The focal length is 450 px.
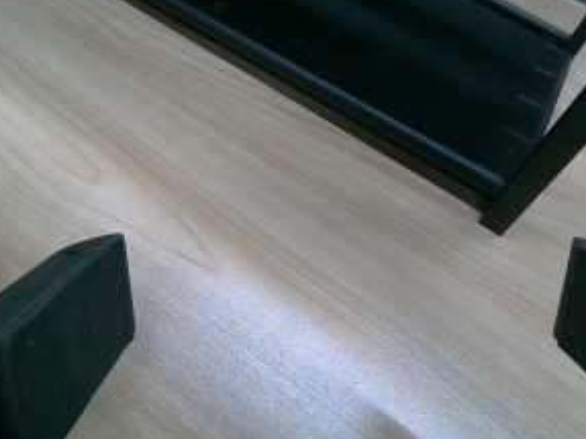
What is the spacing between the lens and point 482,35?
0.294 m

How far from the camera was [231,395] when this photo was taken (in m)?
0.119

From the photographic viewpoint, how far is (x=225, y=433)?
0.112 m

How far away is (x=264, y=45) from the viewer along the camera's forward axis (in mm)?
216

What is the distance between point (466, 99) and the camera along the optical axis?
22.7 centimetres

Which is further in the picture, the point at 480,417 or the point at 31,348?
the point at 480,417

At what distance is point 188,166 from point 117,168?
0.083ft

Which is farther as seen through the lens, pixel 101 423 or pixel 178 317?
pixel 178 317

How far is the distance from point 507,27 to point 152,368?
329 mm

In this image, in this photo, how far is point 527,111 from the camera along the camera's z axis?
23.6 centimetres

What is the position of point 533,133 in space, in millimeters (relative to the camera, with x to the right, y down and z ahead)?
(121, -43, 219)

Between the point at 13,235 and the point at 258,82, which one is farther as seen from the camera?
the point at 258,82

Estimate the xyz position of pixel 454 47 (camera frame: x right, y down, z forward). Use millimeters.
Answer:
(99, -105, 268)

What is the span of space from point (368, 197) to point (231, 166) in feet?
0.184

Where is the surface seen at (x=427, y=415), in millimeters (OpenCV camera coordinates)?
(39, 57, 127)

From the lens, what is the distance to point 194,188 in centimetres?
16.3

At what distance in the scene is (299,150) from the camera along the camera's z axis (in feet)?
0.621

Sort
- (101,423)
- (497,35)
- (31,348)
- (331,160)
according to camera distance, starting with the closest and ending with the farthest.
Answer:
(31,348) → (101,423) → (331,160) → (497,35)

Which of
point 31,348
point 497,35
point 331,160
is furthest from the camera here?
point 497,35

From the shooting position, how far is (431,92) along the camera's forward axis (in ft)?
0.730

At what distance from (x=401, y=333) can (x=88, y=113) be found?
0.473ft

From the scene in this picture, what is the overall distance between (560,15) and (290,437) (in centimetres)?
45.4

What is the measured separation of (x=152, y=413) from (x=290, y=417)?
3.6 centimetres
